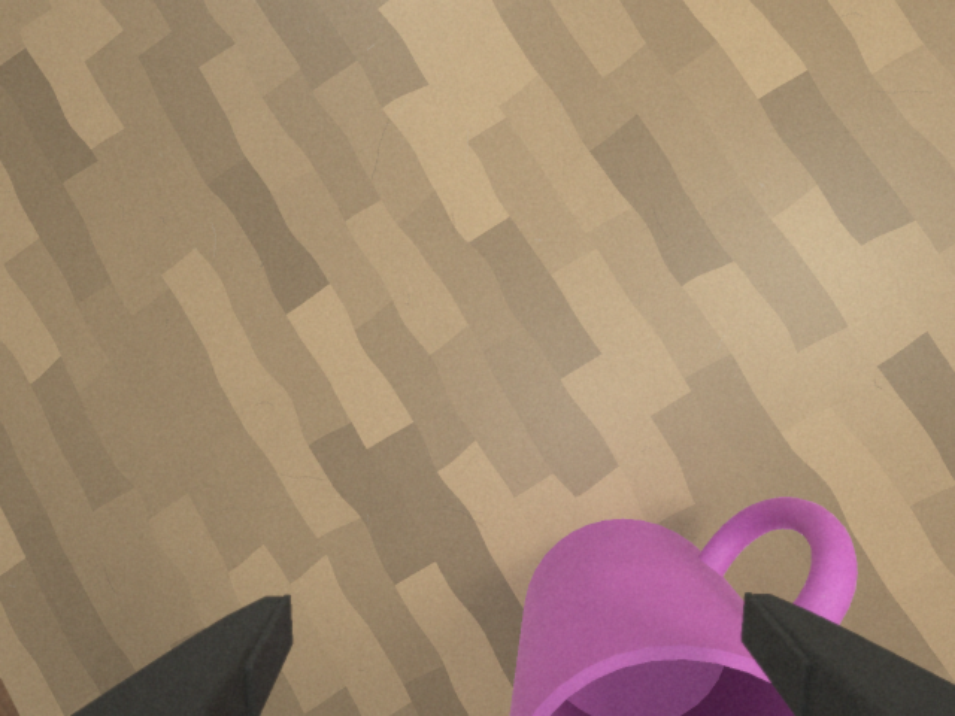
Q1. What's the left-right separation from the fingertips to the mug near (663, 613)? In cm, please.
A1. From here, 3.8 cm to the right.

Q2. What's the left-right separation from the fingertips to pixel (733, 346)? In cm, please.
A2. From here, 9.6 cm to the right.

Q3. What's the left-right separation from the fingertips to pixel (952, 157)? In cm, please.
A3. From here, 17.7 cm to the right.

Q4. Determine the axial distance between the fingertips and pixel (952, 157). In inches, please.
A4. 5.1 in in the pointing direction.

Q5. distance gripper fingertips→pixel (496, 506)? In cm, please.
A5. Looks like 13.3 cm.

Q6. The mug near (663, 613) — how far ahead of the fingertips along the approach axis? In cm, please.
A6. 2.8 cm or so.

